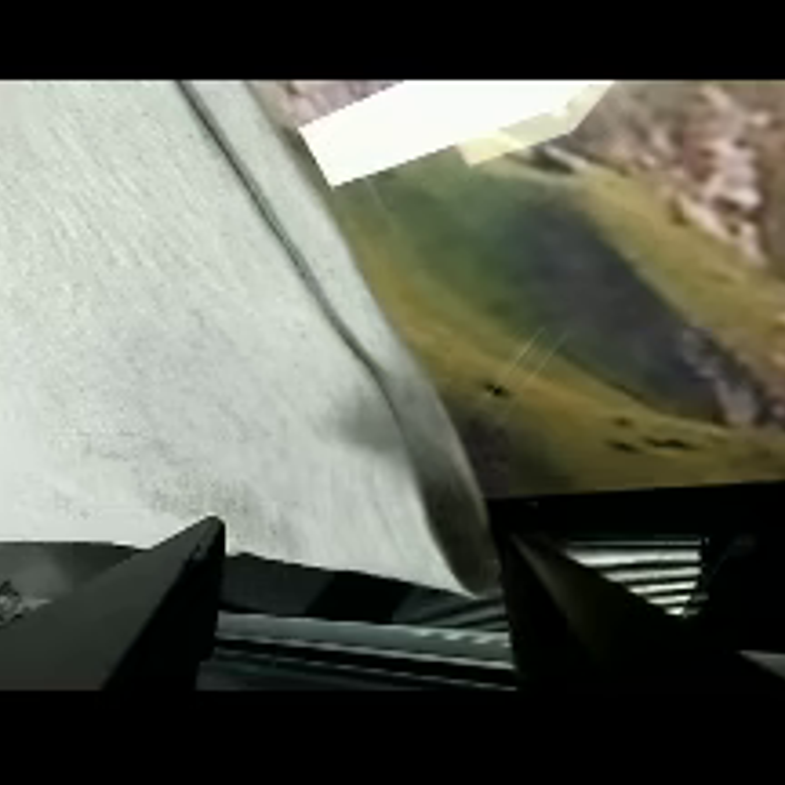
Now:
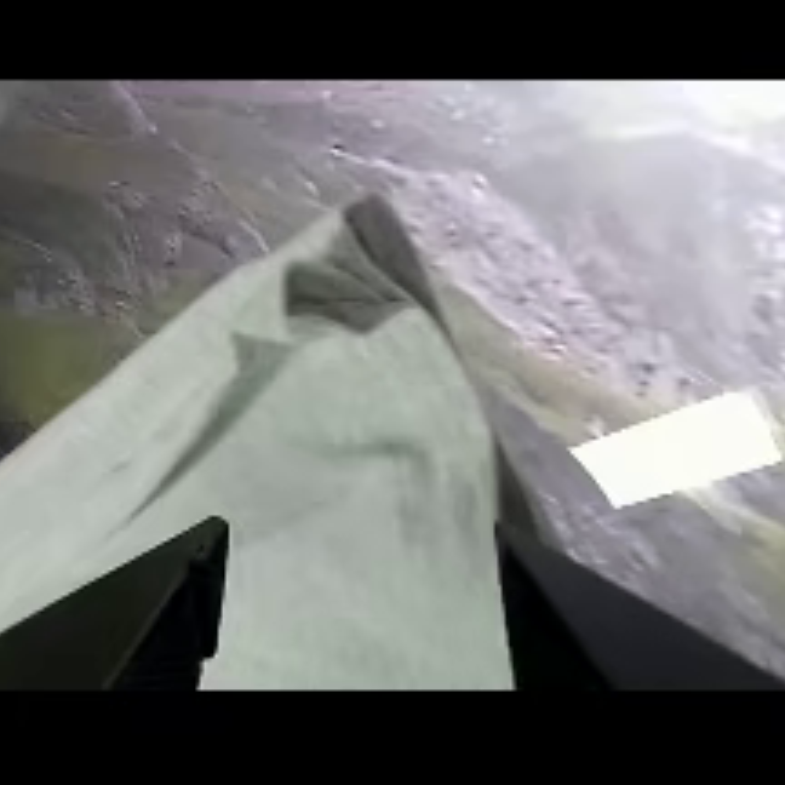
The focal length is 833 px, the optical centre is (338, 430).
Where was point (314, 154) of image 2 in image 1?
out of view
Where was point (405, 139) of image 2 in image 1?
out of view
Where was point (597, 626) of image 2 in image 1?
on the gripper
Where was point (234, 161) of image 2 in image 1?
out of view
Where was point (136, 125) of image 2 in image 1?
out of view
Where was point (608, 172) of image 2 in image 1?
out of view
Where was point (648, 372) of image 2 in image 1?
out of view
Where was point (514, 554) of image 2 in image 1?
on the gripper
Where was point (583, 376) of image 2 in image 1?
out of view
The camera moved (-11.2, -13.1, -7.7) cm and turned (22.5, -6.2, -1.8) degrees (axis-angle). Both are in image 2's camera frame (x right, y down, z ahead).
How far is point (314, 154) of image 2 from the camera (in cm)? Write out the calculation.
Same point in image 1: out of view, so can't triangulate
Depth ≈ 26.0 cm
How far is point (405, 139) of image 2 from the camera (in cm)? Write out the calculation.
Same point in image 1: out of view, so can't triangulate
Depth ≈ 24.1 cm
